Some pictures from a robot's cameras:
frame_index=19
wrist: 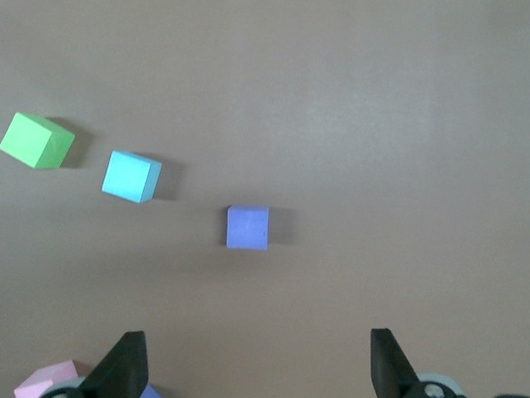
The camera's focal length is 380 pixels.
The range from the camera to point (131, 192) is 57 centimetres.
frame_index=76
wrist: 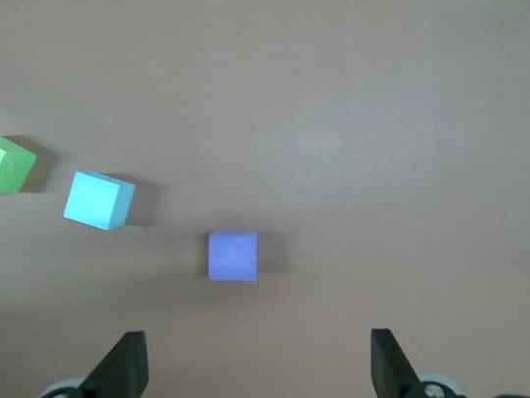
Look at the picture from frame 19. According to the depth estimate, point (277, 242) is 63 centimetres from the camera.
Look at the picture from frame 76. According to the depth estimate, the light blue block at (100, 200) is 50 centimetres from the camera.
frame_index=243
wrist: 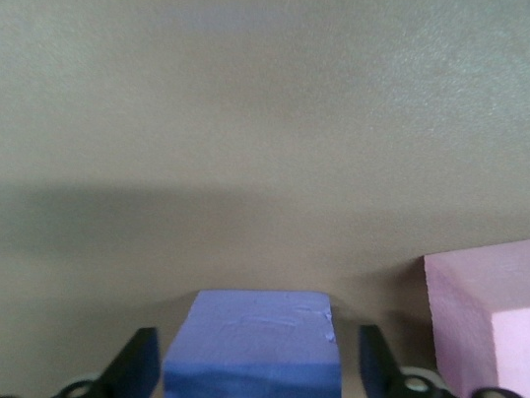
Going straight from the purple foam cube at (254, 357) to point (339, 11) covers 14 centimetres.
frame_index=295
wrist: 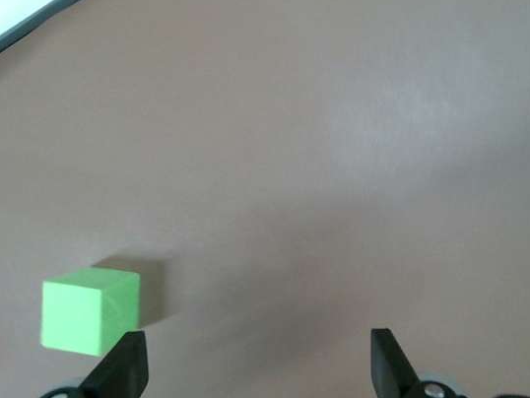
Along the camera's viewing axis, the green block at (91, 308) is 35 centimetres out.
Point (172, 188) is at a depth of 39 centimetres.
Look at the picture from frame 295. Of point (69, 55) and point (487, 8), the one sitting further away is point (69, 55).
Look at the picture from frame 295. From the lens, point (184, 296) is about 39 centimetres away.
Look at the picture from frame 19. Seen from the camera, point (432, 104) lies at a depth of 59 centimetres.
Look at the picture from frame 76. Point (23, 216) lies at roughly 56 centimetres from the camera.
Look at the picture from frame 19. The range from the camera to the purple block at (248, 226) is 57 centimetres.
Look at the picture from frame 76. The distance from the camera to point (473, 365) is 55 centimetres.
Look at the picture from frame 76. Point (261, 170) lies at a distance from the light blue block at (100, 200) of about 22 centimetres.
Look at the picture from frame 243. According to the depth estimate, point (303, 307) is 16 centimetres from the camera.
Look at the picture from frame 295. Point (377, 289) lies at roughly 35 centimetres from the camera.
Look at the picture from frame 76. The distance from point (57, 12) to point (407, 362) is 63 centimetres.
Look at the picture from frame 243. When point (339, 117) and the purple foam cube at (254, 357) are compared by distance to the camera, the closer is the purple foam cube at (254, 357).
